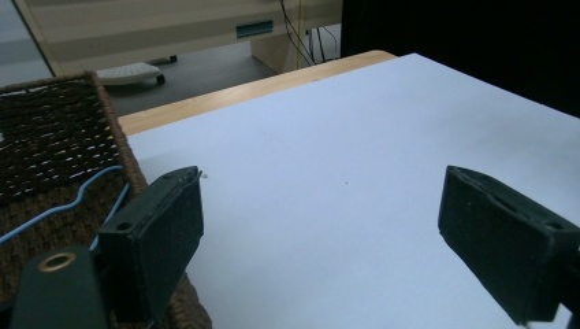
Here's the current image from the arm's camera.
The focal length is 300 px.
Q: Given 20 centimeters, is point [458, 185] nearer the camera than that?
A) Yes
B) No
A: A
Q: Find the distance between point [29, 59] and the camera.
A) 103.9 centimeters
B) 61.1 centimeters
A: A
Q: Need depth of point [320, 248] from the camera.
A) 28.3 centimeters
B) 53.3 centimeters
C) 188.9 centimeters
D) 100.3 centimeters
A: A
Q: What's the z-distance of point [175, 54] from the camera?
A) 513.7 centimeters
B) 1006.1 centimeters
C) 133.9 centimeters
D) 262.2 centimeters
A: C
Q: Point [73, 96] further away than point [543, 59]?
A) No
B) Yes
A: A
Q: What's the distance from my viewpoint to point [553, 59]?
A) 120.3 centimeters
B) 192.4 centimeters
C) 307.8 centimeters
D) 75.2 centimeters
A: D
